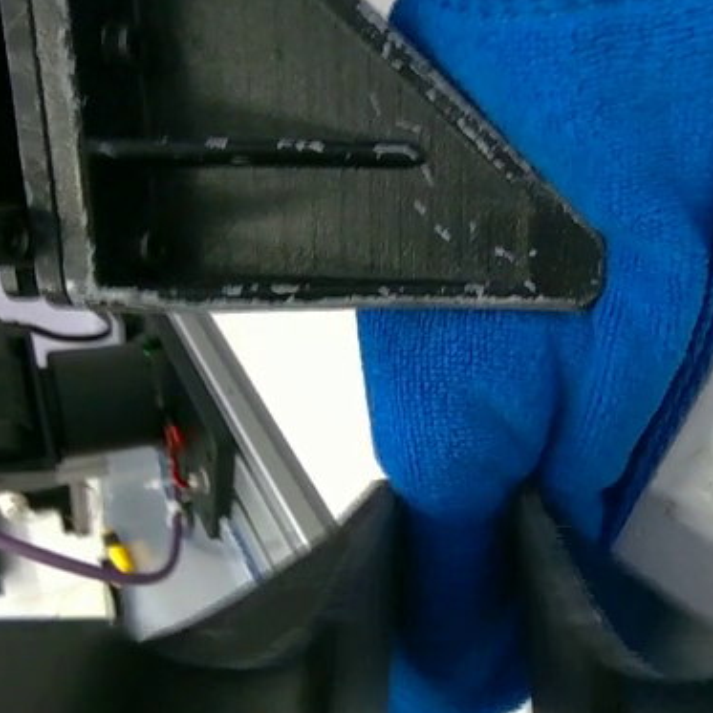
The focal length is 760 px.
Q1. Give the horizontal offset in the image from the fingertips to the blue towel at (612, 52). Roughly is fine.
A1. 2 centimeters right

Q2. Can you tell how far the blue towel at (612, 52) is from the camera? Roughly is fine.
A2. about 10 centimeters

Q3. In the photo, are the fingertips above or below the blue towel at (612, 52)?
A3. below

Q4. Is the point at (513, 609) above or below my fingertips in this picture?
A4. below

